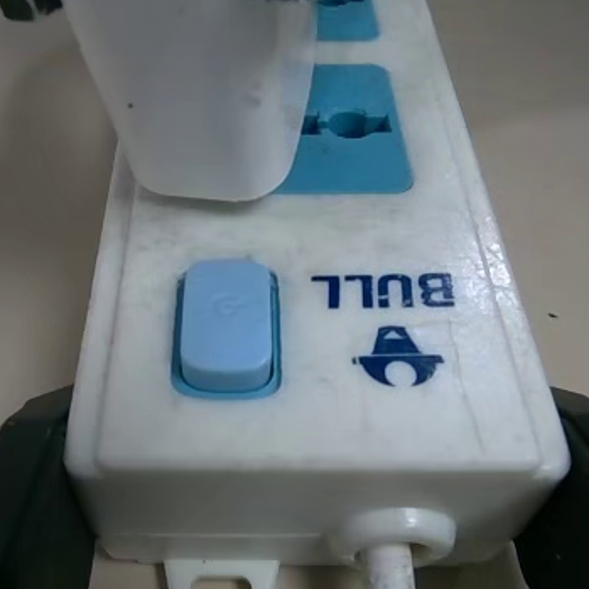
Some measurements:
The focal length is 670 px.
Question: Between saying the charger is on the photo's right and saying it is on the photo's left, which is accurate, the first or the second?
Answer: The second

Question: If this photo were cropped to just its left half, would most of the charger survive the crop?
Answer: Yes

